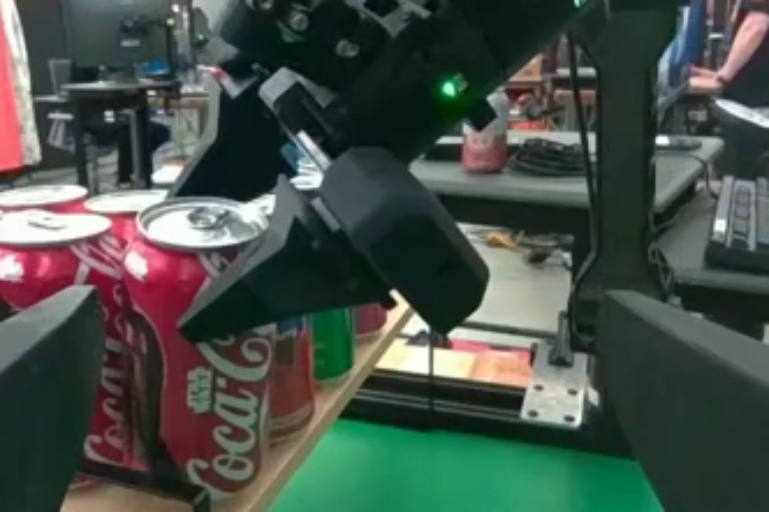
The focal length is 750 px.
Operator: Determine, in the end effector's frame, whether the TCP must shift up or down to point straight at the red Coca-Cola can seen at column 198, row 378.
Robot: down
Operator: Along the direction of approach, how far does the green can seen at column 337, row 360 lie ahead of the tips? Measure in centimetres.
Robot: roughly 29.2 centimetres
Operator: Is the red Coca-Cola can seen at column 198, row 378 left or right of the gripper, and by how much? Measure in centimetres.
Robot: left by 4.6 centimetres
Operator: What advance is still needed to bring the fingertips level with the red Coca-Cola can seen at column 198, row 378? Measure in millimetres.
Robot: roughly 162 millimetres
